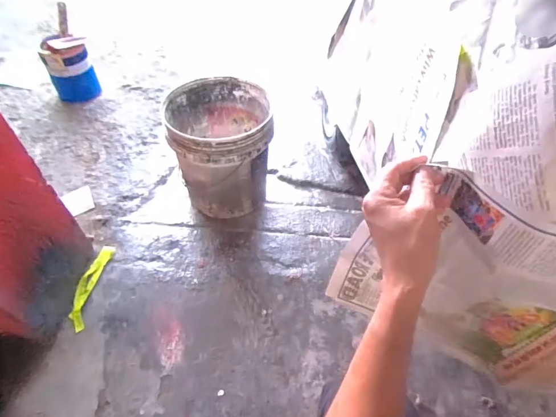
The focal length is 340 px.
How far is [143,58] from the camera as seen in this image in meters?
1.500

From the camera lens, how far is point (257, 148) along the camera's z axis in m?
0.861

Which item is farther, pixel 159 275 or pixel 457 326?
pixel 159 275

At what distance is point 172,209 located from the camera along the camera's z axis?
3.403 ft

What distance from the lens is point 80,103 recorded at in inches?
50.52

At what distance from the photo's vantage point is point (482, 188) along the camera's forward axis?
1.090 feet

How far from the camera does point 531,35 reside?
0.265 m

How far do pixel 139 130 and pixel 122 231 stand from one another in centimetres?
43.7

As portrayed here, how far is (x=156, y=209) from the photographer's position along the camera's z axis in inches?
41.02

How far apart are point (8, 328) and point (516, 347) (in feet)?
2.864

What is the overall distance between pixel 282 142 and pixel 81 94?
0.770m

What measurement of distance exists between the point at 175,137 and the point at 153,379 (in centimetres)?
53.9

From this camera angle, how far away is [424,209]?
0.334 meters

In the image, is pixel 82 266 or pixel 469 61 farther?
pixel 82 266

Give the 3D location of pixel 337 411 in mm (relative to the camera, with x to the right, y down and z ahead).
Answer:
(57, 194, 327)

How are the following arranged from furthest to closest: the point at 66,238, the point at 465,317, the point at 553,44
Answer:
the point at 66,238 > the point at 465,317 > the point at 553,44

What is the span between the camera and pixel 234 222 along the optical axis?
3.301ft

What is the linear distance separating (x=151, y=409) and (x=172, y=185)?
634 mm

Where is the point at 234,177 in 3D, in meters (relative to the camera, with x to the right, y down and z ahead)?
(-0.115, -0.083, 0.911)

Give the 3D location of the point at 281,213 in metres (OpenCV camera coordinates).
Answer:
(0.010, 0.015, 1.054)

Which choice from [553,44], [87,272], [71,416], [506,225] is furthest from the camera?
[87,272]

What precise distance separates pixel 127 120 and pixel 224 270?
0.724 m

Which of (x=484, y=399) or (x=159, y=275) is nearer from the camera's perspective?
(x=484, y=399)
